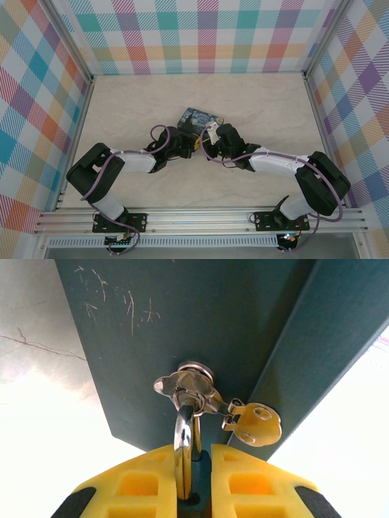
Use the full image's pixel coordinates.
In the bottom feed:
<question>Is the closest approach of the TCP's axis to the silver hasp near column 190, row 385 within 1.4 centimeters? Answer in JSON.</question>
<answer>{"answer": false}</answer>
